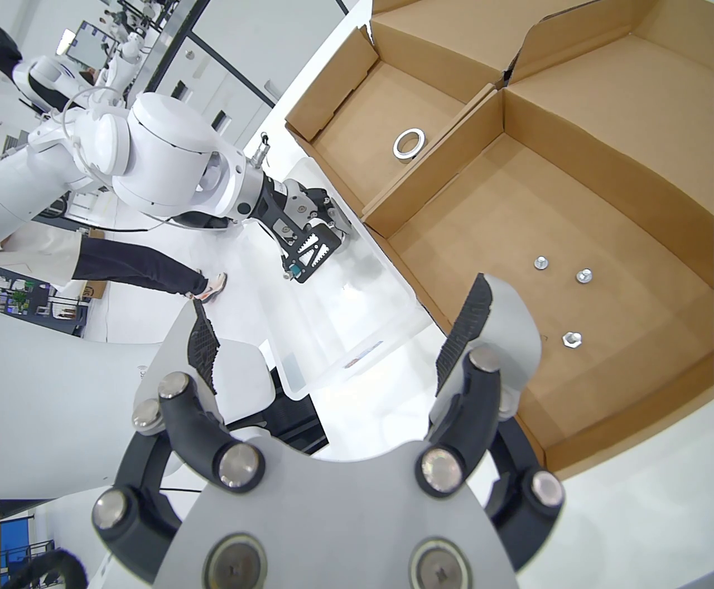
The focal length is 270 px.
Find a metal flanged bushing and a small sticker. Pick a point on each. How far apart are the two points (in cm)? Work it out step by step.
Metal flanged bushing: pixel (413, 134), depth ≈ 39.9 cm
Small sticker: pixel (380, 342), depth ≈ 32.4 cm
Offset in the image plane ≈ 30.5 cm
Depth offset = 39.9 - 32.4 = 7.5 cm
Straight-line distance = √(offset in the image plane² + depth offset²) = √(30.5² + 7.5²) = 31.4 cm
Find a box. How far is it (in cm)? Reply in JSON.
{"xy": [581, 164], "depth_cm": 25.1}
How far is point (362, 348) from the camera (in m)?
0.303
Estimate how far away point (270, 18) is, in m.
0.735
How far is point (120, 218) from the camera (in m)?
4.103
